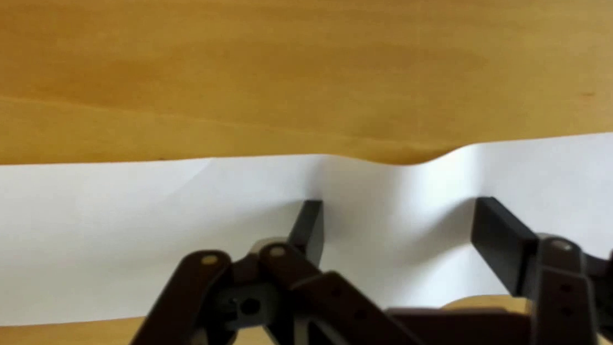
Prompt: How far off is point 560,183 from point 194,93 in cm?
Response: 14.2 centimetres

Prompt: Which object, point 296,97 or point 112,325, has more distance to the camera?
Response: Point 112,325

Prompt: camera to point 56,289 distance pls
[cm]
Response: 17.7 centimetres

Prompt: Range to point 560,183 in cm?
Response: 15.2 centimetres

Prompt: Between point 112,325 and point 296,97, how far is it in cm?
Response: 13.1 centimetres

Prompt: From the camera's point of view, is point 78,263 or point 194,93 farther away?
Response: Point 78,263

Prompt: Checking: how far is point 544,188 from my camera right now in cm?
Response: 15.3 centimetres

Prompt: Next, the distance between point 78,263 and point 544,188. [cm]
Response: 19.0 centimetres

